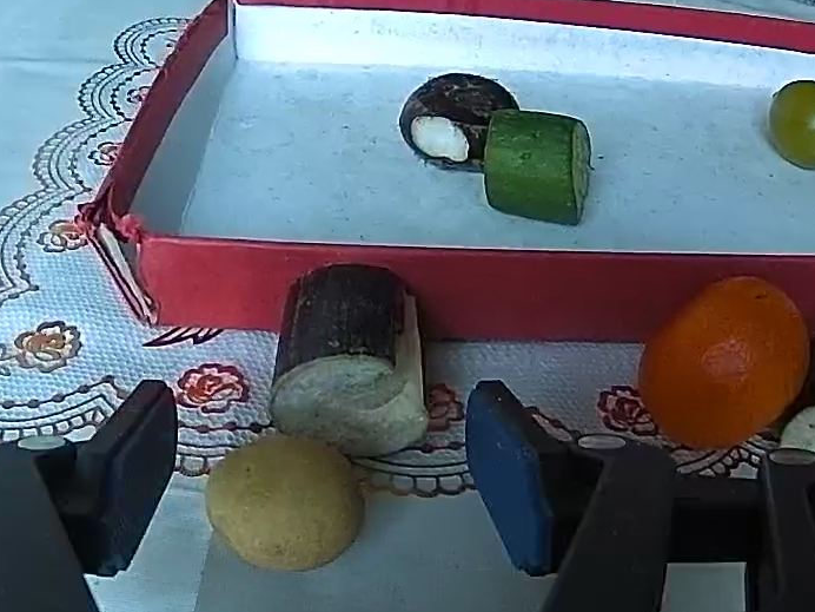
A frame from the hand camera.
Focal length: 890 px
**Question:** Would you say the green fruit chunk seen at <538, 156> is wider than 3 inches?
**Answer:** No

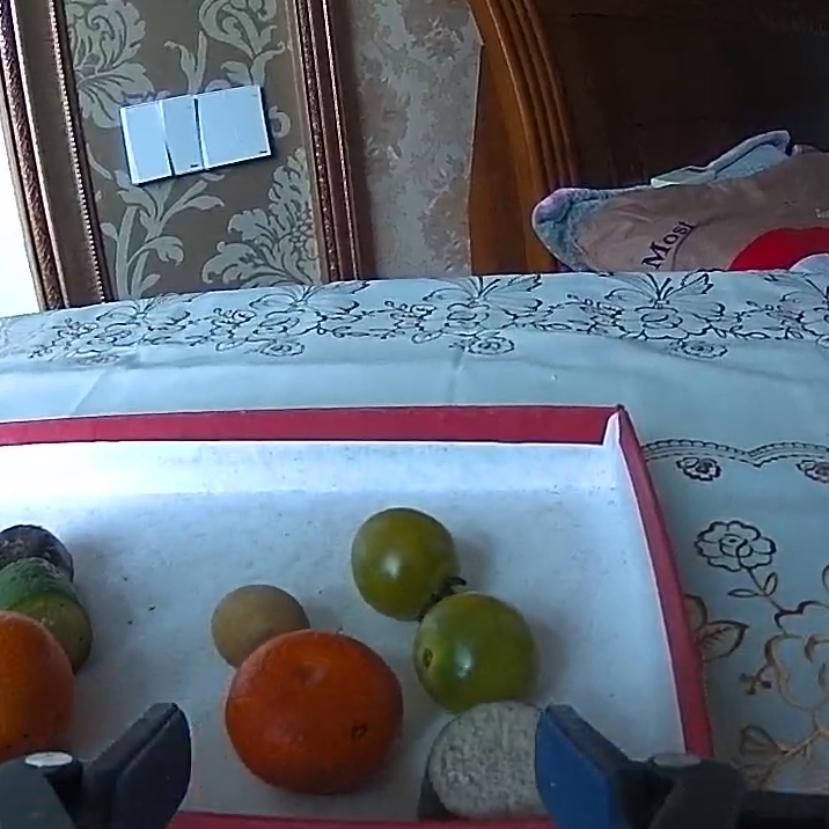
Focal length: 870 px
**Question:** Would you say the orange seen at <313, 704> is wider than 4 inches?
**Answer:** No

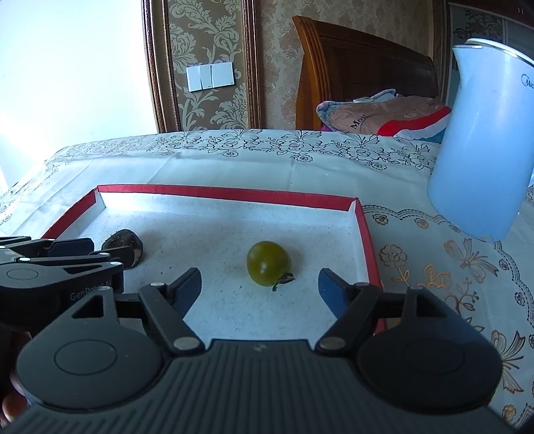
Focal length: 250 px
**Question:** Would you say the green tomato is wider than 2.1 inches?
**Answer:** No

